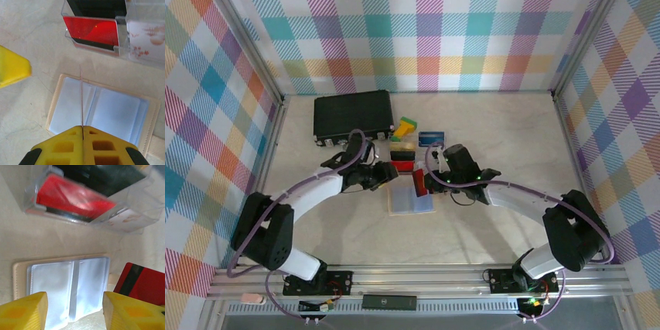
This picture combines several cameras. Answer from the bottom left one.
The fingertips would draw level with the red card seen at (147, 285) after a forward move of 5.1 centimetres.
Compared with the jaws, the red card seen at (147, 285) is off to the right.
